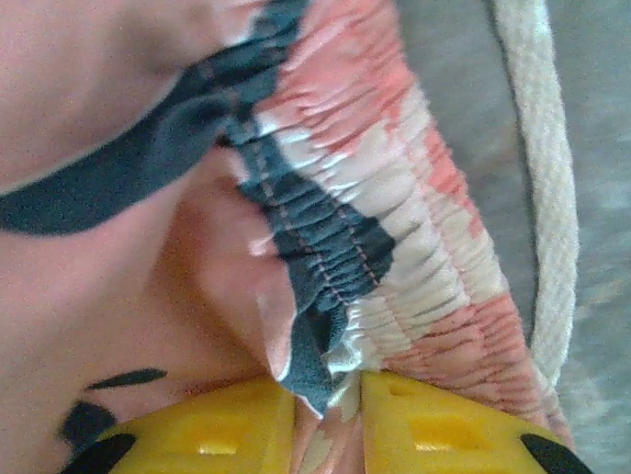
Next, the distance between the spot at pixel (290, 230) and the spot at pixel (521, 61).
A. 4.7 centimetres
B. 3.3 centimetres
A.
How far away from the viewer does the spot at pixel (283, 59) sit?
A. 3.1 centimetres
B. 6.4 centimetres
B.
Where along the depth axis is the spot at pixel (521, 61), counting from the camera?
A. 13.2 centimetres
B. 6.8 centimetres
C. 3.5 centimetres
B.
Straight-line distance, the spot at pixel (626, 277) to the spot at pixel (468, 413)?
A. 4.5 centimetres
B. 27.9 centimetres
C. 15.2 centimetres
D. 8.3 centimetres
A.
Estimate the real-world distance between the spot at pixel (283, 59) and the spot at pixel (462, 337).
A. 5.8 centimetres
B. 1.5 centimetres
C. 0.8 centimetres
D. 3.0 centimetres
A.
